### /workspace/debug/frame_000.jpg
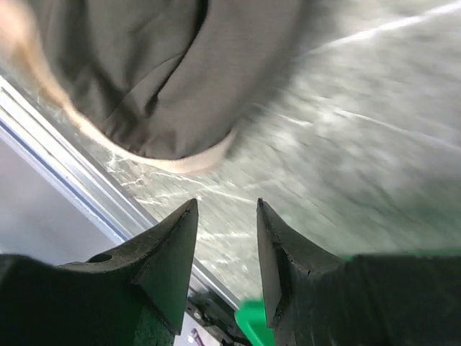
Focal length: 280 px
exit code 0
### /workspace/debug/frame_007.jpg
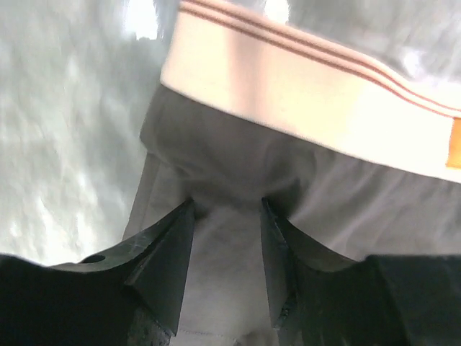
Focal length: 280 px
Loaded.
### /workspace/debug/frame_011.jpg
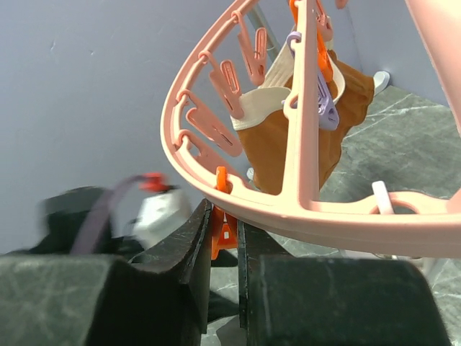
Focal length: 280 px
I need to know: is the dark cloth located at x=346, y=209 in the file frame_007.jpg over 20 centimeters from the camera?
no

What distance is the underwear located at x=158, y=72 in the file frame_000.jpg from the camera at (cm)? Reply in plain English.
Roughly 15 centimeters.

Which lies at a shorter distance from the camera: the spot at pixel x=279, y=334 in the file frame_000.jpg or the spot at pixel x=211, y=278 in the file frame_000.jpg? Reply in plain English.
Going with the spot at pixel x=279, y=334 in the file frame_000.jpg.

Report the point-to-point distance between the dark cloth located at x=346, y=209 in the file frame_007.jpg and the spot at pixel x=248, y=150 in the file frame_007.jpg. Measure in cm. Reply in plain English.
Straight line: 6 centimeters.

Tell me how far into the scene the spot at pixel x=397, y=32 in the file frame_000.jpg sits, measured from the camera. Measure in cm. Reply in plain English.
Close to 13 centimeters.

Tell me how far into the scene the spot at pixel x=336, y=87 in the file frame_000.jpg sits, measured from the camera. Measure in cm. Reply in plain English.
Maybe 15 centimeters.

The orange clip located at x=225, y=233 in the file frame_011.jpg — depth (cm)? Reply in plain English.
The depth is 14 centimeters.

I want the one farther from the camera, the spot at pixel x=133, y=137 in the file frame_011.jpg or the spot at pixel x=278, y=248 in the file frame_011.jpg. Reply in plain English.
I think the spot at pixel x=133, y=137 in the file frame_011.jpg.

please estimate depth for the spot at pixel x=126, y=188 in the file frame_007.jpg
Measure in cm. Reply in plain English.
Looks like 15 centimeters.

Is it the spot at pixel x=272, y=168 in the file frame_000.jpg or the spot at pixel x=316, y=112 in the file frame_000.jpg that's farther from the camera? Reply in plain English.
The spot at pixel x=272, y=168 in the file frame_000.jpg sits farther back.

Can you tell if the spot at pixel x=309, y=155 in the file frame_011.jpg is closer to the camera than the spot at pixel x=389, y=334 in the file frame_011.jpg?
no

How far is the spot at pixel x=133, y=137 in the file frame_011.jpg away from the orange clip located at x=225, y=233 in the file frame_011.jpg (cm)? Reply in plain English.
Just about 45 centimeters.

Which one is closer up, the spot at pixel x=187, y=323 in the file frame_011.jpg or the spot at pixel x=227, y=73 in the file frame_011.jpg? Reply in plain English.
Should be the spot at pixel x=187, y=323 in the file frame_011.jpg.

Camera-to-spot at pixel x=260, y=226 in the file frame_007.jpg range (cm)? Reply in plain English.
It's 14 centimeters away.

